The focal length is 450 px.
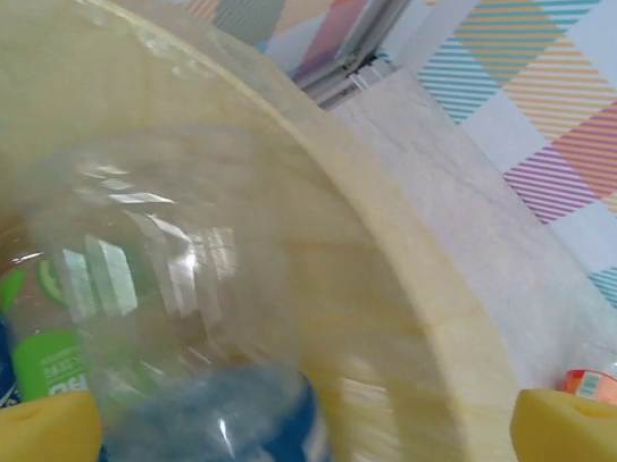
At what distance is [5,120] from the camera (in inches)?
6.13

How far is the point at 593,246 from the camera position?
0.565 m

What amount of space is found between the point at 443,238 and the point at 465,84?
0.201 metres

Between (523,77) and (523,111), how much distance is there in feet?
0.131

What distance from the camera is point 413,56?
59.0cm

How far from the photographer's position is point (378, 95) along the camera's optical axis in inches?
22.35

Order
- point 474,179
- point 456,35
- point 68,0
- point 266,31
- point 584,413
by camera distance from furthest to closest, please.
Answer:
point 474,179
point 456,35
point 266,31
point 68,0
point 584,413

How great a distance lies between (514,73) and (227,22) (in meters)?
0.338

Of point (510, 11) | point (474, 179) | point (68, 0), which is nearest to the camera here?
point (68, 0)

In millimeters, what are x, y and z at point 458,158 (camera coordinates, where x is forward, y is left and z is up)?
(578, -192, 93)

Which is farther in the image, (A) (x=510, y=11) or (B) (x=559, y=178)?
(B) (x=559, y=178)

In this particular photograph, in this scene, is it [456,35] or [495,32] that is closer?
[495,32]

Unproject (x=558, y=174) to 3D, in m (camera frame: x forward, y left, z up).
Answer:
(0.544, -0.303, 0.069)

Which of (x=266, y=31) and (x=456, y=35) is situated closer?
(x=266, y=31)

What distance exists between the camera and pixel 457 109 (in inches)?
23.18

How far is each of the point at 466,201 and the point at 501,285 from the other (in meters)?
0.110

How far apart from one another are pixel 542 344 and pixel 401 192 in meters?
0.243

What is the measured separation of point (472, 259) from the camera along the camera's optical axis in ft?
1.721

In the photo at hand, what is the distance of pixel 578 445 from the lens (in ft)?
0.236

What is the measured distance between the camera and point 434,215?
0.528 metres

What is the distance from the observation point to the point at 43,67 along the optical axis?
13.9 centimetres

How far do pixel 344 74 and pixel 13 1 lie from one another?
1.668 ft

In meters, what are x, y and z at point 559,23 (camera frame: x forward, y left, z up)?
(0.459, -0.255, 0.211)
